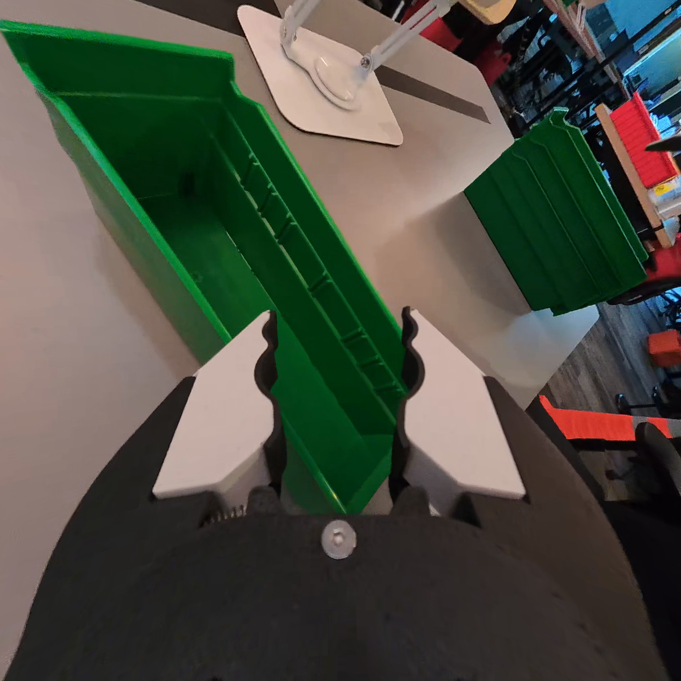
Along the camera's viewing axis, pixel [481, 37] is 252 cm out.
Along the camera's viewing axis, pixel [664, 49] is 436 cm out.
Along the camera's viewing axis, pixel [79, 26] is 23 cm out.
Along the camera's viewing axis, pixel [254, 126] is 18 cm out.
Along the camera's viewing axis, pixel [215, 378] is 9 cm out.
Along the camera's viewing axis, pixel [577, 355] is 243 cm out.
